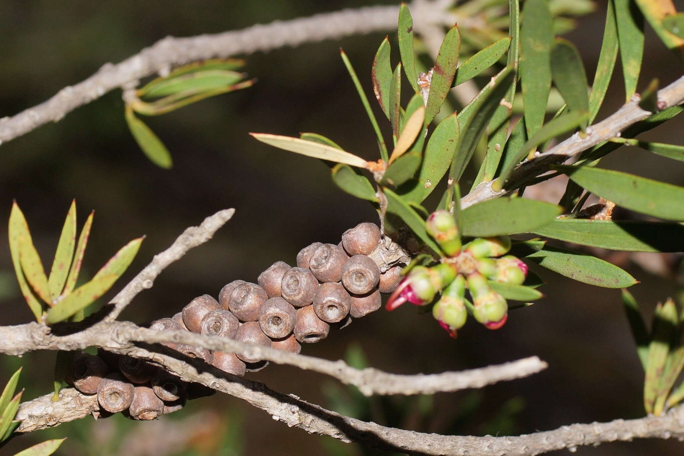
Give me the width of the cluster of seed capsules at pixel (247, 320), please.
0.5 inches
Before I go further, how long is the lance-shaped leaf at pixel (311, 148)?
0.6 inches
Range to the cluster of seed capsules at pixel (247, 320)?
4.4 inches
